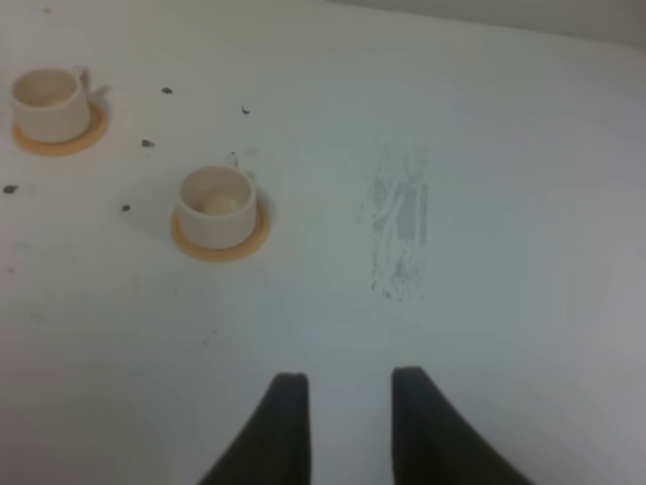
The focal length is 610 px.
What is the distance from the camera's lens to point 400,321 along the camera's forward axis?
1.409 feet

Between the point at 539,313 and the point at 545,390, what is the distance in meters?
0.062

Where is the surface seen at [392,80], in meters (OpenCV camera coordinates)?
(0.066, -0.162, 0.613)

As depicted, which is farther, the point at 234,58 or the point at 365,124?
the point at 234,58

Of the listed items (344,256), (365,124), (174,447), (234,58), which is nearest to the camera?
(174,447)

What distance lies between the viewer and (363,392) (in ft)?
1.287

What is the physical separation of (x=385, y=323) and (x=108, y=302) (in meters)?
0.189

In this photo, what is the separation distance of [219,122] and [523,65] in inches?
12.87

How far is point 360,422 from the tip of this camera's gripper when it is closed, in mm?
272

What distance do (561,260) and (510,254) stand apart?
0.131 ft

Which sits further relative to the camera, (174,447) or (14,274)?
(14,274)

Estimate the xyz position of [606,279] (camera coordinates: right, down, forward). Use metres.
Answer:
(0.213, 0.027, 0.471)

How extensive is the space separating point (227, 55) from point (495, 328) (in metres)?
0.377

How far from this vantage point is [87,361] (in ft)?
1.283

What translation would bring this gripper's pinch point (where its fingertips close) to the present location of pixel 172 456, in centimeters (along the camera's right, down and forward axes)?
(-9.0, 9.2, 23.6)

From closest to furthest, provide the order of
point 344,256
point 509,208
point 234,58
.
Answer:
point 344,256 < point 509,208 < point 234,58

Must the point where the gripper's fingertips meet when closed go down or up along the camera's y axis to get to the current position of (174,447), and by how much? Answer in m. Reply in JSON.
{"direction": "down", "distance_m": 0.088}

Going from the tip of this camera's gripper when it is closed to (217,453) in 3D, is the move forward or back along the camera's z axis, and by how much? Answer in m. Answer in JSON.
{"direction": "forward", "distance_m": 0.240}

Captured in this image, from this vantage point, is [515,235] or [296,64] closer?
[515,235]

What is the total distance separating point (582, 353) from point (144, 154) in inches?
14.62

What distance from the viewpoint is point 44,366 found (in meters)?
0.387

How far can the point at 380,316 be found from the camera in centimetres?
43.1

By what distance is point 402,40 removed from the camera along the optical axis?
0.660 meters

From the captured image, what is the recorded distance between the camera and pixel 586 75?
2.126ft

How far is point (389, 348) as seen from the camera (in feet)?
1.361

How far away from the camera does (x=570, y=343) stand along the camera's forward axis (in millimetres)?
431

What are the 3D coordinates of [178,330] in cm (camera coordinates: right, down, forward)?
(-9.8, 5.8, 41.1)
